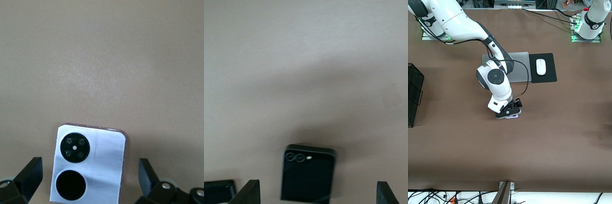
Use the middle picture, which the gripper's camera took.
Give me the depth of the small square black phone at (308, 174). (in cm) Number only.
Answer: 26.9
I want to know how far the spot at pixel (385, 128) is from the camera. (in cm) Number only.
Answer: 25.8
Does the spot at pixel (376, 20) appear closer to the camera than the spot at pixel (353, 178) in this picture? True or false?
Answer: True
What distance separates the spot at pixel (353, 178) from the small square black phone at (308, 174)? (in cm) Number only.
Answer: 6.9
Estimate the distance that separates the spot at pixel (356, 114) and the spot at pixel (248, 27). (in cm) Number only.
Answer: 17.3
